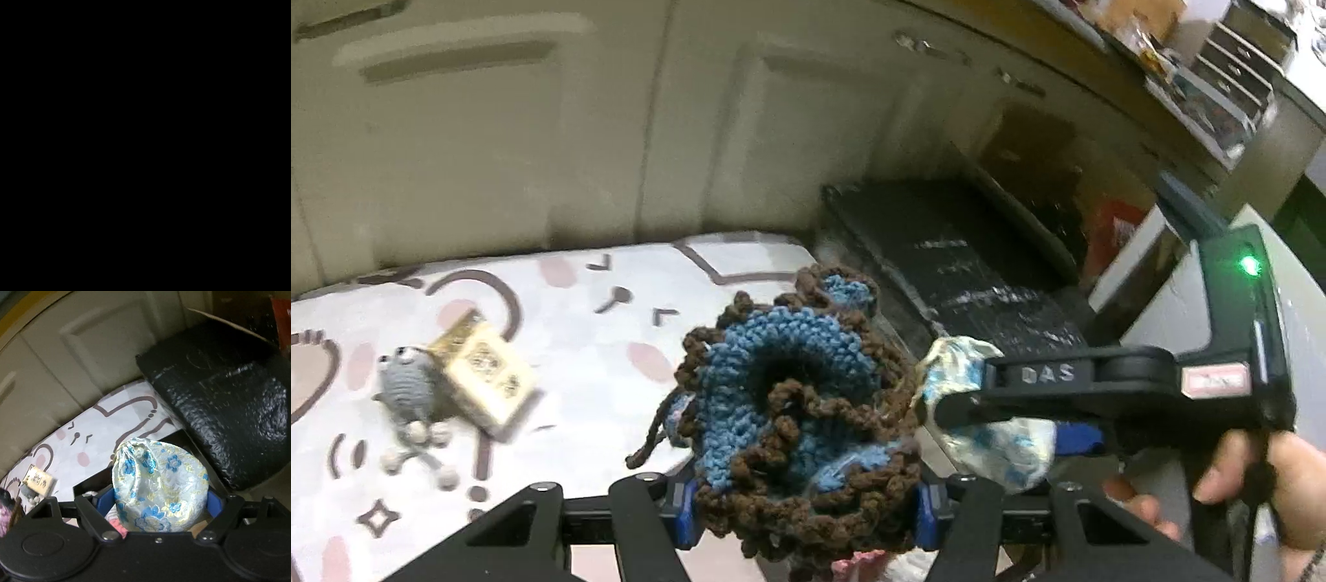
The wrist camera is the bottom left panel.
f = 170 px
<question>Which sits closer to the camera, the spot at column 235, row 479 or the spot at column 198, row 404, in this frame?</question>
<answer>spot at column 235, row 479</answer>
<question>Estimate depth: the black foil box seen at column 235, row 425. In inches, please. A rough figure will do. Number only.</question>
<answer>8</answer>
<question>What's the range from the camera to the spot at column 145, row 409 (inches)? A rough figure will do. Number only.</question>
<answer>15</answer>
